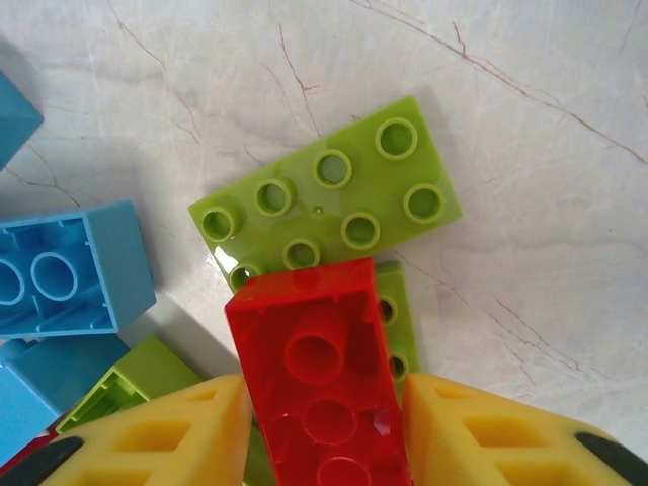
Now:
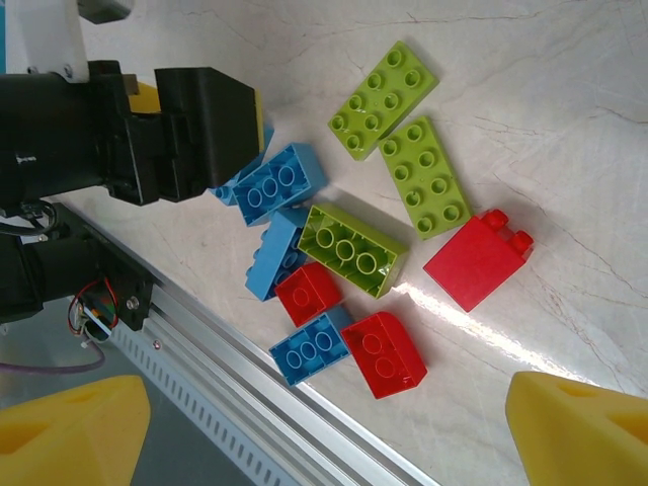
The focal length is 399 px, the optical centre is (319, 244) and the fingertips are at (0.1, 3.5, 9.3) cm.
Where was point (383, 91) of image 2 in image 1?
[348, 201]
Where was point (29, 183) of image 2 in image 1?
out of view
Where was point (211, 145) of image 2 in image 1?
out of view
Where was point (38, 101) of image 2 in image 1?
out of view
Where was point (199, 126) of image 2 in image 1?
out of view
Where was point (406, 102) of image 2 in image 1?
[395, 244]
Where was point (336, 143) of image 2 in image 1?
[200, 244]
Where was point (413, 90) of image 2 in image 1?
[420, 229]
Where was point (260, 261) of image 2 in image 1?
out of view
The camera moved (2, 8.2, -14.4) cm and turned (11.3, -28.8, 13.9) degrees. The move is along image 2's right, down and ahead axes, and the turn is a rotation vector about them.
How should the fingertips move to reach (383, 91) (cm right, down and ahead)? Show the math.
In image 1: (348, 201)
Lens distortion: small
Corrected for the turn = (348, 201) rotated by (-11.3, 28.8, -13.9) degrees = (572, 246)
Parallax in x = 572 - 383 = 189 px
Pixels from centre = 572 - 319 = 253 px
Depth = (focal length · move right - pixels from centre · move ahead) / parallax = (399 · 2 - 253 · (-14.4)) / 189 = (798 - (-3643.2)) / 189 = 4441.2 / 189 = 23.5 cm
Right of the camera = (x - centre x) · depth / focal length = (383 - 319) · 23.5 / 399 = 3.8 cm
Down from the camera = (y - centre y) · depth / focal length = (91 - 244) · 23.5 / 399 = -9.0 cm
From the fingertips = (right, down, depth) - fingertips = (3.8, -9.0, 23.5) - (0.1, 3.5, 9.3) = (3.7, -12.5, 14.2) cm
Between the fingers? no
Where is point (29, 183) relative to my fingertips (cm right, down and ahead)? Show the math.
In image 1: out of view, so can't triangulate
Estimated depth ≈ 17.3 cm
Right of the camera = (x - centre x) · depth / focal length = (29 - 319) · 17.3 / 399 = -12.6 cm
Down from the camera = (y - centre y) · depth / focal length = (183 - 244) · 17.3 / 399 = -2.6 cm
From the fingertips = (right, down, depth) - fingertips = (-12.6, -2.6, 17.3) - (0.1, 3.5, 9.3) = (-12.7, -6.1, 8.0) cm
Between the fingers? no
